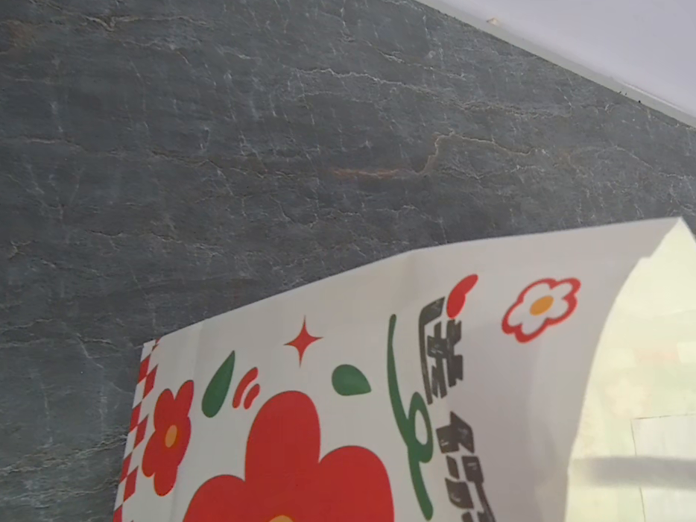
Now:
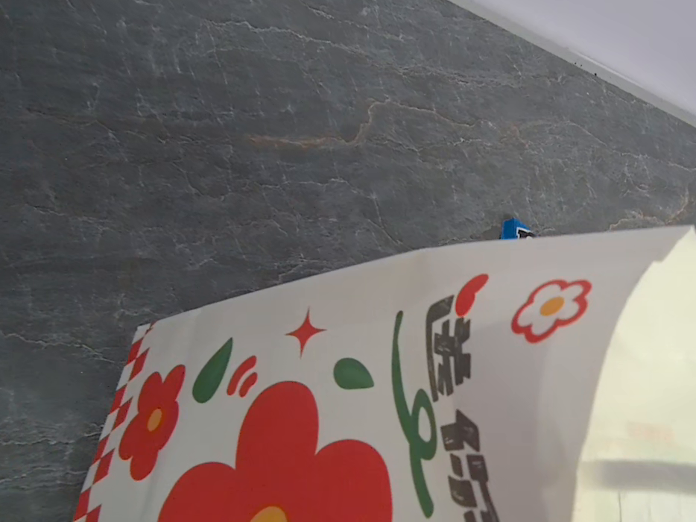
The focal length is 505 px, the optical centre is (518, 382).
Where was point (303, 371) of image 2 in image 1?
moved
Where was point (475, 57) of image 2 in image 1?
[528, 91]
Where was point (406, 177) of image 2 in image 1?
[469, 202]
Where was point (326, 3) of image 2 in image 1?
[397, 48]
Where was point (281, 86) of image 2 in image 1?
[359, 124]
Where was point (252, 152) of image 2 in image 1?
[335, 183]
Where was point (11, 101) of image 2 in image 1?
[141, 146]
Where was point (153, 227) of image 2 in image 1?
[253, 252]
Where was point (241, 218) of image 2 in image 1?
[327, 243]
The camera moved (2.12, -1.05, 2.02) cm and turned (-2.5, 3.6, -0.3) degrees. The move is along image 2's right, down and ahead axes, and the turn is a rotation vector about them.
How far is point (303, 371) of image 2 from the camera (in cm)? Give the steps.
Match in image 1: it moved, so can't triangulate
Estimated depth ≈ 15.8 cm
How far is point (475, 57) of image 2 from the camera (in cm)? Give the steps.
Match in image 1: (528, 91)
Lens distortion: small, but non-square pixels can throw off triangulation
Estimated depth ≈ 47.5 cm
